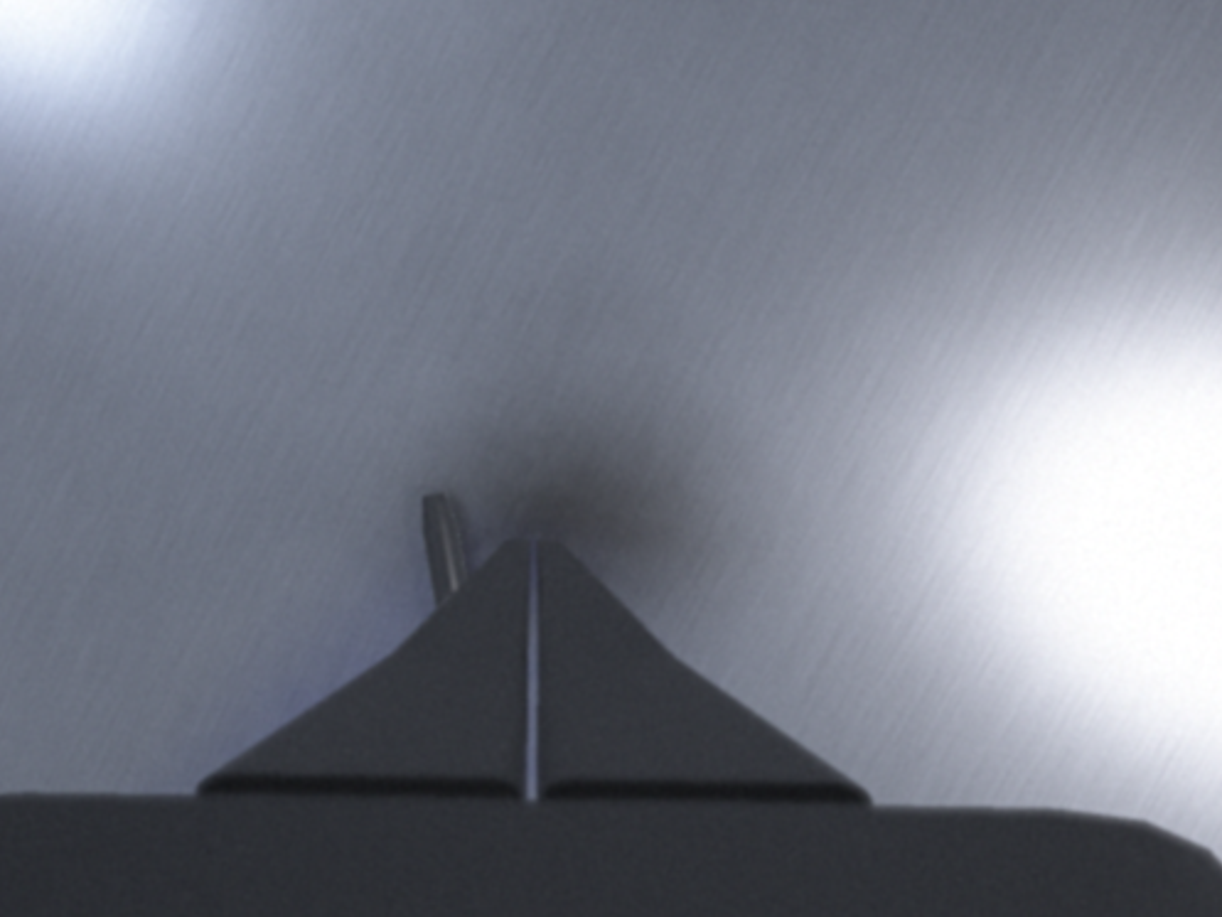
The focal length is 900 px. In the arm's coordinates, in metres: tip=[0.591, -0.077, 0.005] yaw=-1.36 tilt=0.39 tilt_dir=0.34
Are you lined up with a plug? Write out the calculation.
Plug: at (441, 547)
Spot straight below the gripper: (551, 496)
Error right in the picture ~ -0.022 m
Error up in the picture ~ -0.010 m
Picture right, in the arm's axes = (cos(yaw), sin(yaw)) = (cos(-1.36), sin(-1.36)) = (0.209, -0.978)
Picture up, in the arm's axes = (-sin(yaw), cos(yaw)) = (0.978, 0.209)
Move = error right * picture right + error up * picture up = -0.022 * (0.209, -0.978) + (-0.010) * (0.978, 0.209) = (-0.014, 0.019) m
Goal = tip + move = (0.591, -0.077) + (-0.014, 0.019) = (0.577, -0.058) m
Length of the move = sqrt((-0.014)**2 + 0.019**2) = 0.024 m
Lined up (within 0.02 m)? 0.024 >= 0.02, so no
